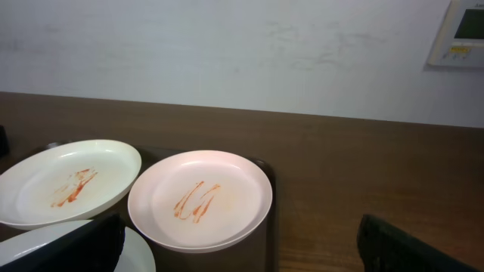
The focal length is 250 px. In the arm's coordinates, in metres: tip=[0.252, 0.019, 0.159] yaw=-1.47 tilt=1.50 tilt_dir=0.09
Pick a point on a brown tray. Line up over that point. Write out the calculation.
Brown tray: at (255, 243)
Going straight down, the gripper lands: below the image
Error right in the image ≈ 0.023 m
Error up in the image ≈ 0.119 m
Image right, in the arm's axes = (cos(yaw), sin(yaw)) = (cos(-1.47), sin(-1.47)) = (0.101, -0.995)
Image up, in the arm's axes = (-sin(yaw), cos(yaw)) = (0.995, 0.101)
Move = error right × image right + error up × image up = 0.023 × (0.101, -0.995) + 0.119 × (0.995, 0.101) = (0.121, -0.011) m
Target = tip + move = (0.252, 0.019) + (0.121, -0.011) = (0.373, 0.008) m
Distance to move = √(0.121² + (-0.011)²) = 0.121 m
Lined up before the move (within 0.02 m)? 0.121 ≥ 0.02, so no
